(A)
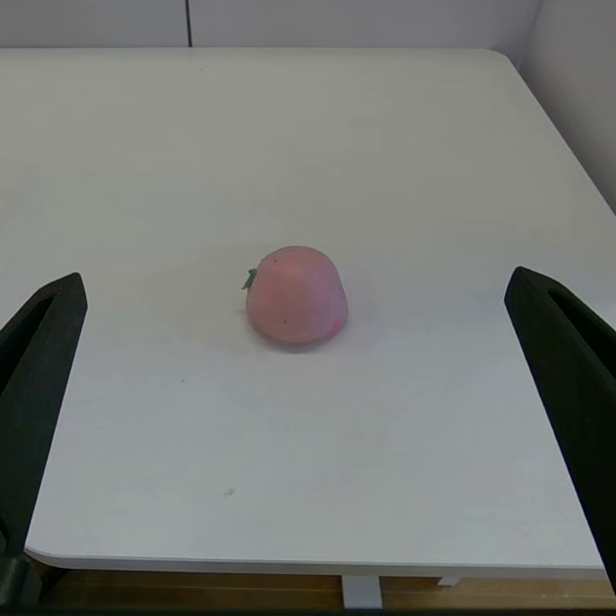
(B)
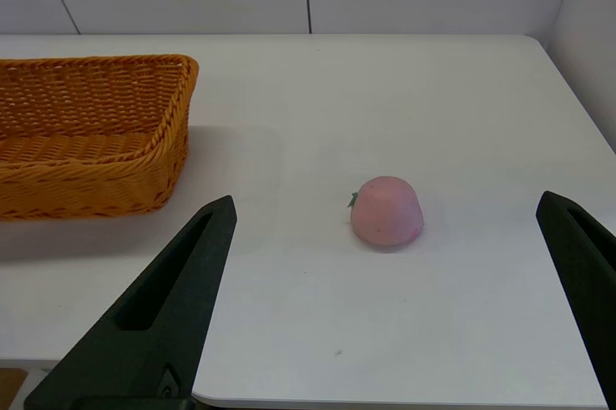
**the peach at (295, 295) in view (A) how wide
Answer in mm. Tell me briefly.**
The real-world width of the peach at (295, 295) in view (A) is close to 60 mm.

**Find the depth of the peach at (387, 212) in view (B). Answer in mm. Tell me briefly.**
The estimated depth of the peach at (387, 212) in view (B) from the camera is 317 mm.

